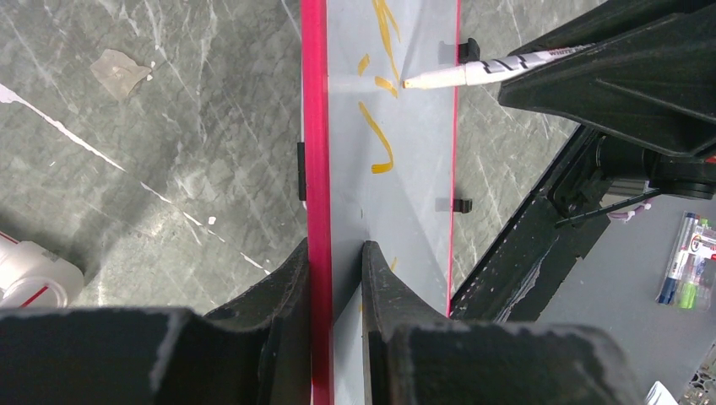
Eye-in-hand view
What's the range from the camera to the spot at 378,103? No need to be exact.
6 inches
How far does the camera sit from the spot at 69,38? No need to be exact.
10 inches
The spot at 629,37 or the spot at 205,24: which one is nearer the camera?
the spot at 629,37
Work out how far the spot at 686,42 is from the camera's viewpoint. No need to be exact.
4 inches
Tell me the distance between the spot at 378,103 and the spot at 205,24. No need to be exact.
8 inches
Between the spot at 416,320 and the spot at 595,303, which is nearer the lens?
the spot at 416,320
